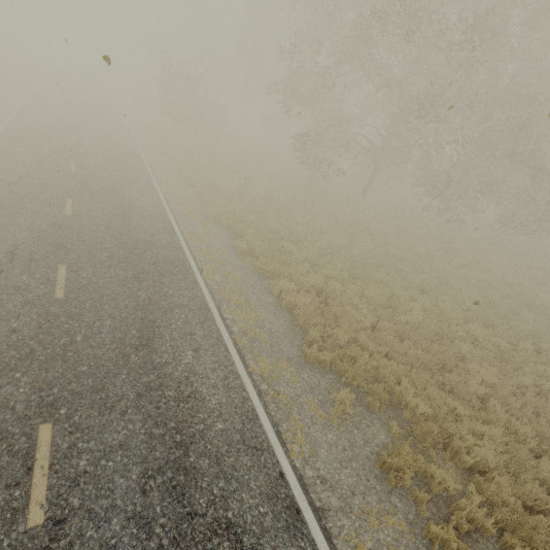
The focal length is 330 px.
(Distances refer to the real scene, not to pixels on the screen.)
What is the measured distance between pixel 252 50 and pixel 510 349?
34.5 metres

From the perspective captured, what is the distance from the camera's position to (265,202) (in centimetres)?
1851

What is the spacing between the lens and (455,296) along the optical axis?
45.2ft

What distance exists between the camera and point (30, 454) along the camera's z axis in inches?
178

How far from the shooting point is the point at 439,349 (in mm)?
9896

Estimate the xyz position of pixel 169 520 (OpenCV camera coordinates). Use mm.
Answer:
(-1465, 3407, 4296)

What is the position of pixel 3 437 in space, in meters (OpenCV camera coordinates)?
(-4.08, 2.44, 4.64)

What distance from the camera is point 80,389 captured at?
18.5 feet

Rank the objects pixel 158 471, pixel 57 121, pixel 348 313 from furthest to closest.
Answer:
1. pixel 57 121
2. pixel 348 313
3. pixel 158 471

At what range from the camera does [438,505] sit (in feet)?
19.1

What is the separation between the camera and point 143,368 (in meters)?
6.44

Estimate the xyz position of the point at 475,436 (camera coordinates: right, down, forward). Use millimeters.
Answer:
(4539, 3674, 7435)

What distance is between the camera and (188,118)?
97.0ft

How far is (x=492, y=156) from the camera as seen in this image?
61.6 ft

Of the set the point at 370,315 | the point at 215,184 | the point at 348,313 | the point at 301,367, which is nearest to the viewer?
the point at 301,367

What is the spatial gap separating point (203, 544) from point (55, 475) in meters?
2.31

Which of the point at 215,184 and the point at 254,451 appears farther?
the point at 215,184

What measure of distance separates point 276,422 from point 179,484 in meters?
2.22

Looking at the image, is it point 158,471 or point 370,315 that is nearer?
point 158,471

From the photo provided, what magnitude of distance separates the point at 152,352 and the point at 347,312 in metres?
5.53

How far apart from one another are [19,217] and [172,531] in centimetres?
1050

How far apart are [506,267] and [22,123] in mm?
29163
